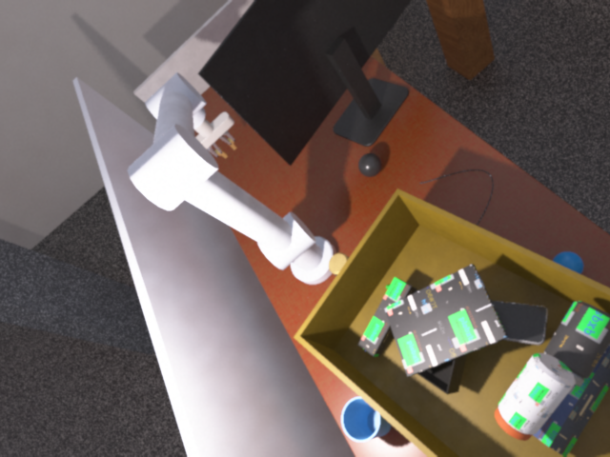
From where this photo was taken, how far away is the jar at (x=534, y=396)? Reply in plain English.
Estimated at 65.9 cm.

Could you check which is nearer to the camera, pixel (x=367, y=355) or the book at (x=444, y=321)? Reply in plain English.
The book at (x=444, y=321) sits closer.

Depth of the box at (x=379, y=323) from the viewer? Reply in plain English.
Roughly 98.7 cm from the viewpoint.

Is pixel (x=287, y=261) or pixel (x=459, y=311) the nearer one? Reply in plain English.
It's pixel (x=459, y=311).

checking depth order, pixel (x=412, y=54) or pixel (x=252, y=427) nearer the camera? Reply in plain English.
Closer: pixel (x=252, y=427)

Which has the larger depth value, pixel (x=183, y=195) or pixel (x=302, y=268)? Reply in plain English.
Pixel (x=302, y=268).

